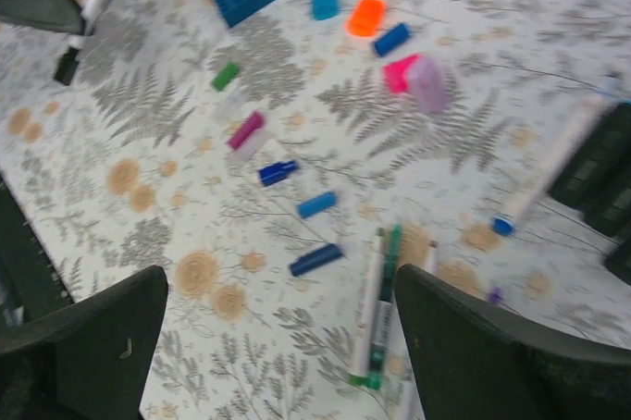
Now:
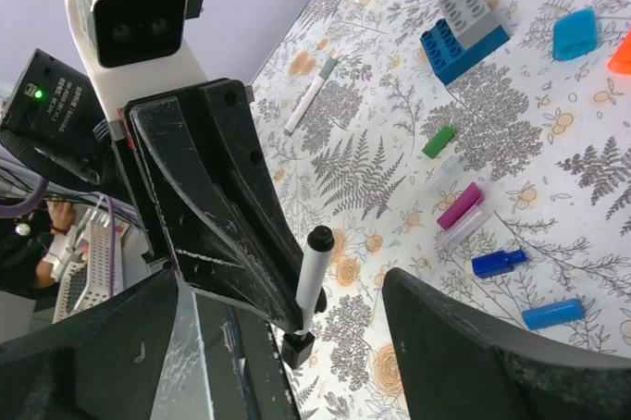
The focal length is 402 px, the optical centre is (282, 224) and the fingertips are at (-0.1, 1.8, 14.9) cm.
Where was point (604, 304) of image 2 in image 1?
[346, 193]
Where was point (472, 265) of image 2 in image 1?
[258, 175]
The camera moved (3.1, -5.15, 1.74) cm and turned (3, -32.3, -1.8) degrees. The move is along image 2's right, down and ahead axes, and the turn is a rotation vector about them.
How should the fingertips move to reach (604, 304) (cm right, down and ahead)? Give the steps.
In image 1: (346, 193)
Lens distortion: small
With the camera's turn undone = (346, 193) rotated by (-3, 32.3, 1.8) degrees = (636, 215)
Disparity in y = 215 - 304 = -89 px
Pixels from centre = 215 - 224 = -9 px
Depth = (focal length × move down - pixels from centre × move ahead) / disparity = (402 × (-5.15) - (-9) × 1.74) / (-89) = (-2070.3 - (-15.66)) / (-89) = -2054.64 / (-89) = 23.1 cm
Right of the camera ≈ 18.8 cm
Down from the camera ≈ 4.7 cm
From the fingertips = (right, down, depth) - fingertips = (18.8, 4.7, 23.1) - (-0.1, 1.8, 14.9) = (18.9, 2.9, 8.2) cm
Between the fingers? no
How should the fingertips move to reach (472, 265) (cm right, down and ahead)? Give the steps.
In image 1: (258, 175)
Lens distortion: small
With the camera's turn undone = (258, 175) rotated by (-3, 32.3, 1.8) degrees = (505, 195)
Disparity in y = 195 - 265 = -70 px
Pixels from centre = 195 - 224 = -29 px
Depth = (focal length × move down - pixels from centre × move ahead) / disparity = (402 × (-5.15) - (-29) × 1.74) / (-70) = (-2070.3 - (-50.46)) / (-70) = -2019.84 / (-70) = 28.9 cm
Right of the camera ≈ 13.8 cm
Down from the camera ≈ 3.0 cm
From the fingertips = (right, down, depth) - fingertips = (13.8, 3.0, 28.9) - (-0.1, 1.8, 14.9) = (13.9, 1.2, 14.0) cm
Between the fingers? no
